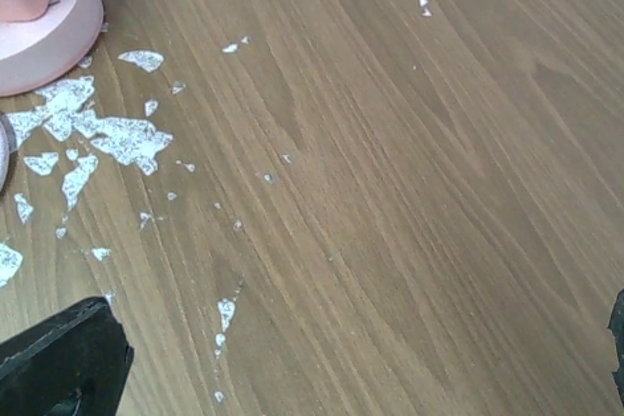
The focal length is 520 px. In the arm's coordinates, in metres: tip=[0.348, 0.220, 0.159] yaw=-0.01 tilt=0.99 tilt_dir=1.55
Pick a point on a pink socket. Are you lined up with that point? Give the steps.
Pink socket: pixel (21, 25)
Where the gripper would land, going straight down: (361, 394)
Offset right in the picture ≈ -0.185 m
Offset up in the picture ≈ 0.177 m
Picture right, in the arm's axes = (cos(yaw), sin(yaw)) = (cos(-0.01), sin(-0.01)) = (1.000, -0.010)
Picture up, in the arm's axes = (-sin(yaw), cos(yaw)) = (0.010, 1.000)
Move = offset right * picture right + offset up * picture up = -0.185 * (1.000, -0.010) + 0.177 * (0.010, 1.000) = (-0.183, 0.179) m
Goal = tip + move = (0.348, 0.220) + (-0.183, 0.179) = (0.165, 0.399) m
Distance to move = sqrt((-0.183)^2 + 0.179^2) = 0.256 m
Lined up (within 0.02 m)? 0.256 >= 0.02, so no
